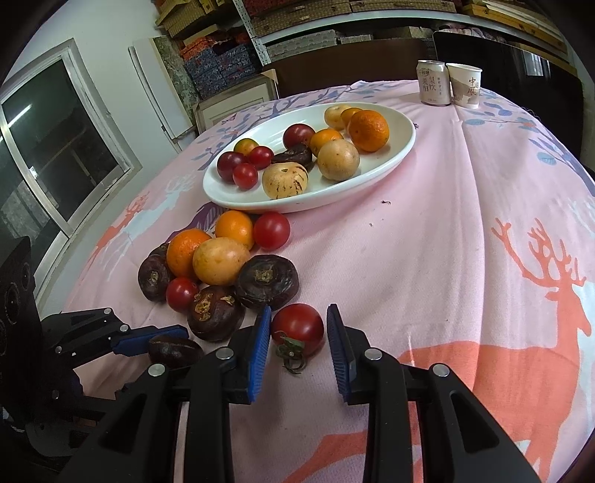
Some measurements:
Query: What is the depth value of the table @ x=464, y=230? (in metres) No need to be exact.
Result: Approximately 0.14m.
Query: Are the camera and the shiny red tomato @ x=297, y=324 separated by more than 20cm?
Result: Nope.
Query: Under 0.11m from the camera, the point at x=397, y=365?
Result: Yep.
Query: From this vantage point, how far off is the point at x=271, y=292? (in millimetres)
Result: It's roughly 138mm from the lens.
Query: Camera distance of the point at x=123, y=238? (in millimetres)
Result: Maybe 313mm.
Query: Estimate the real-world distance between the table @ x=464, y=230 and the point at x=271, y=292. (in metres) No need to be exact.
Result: roughly 0.14m
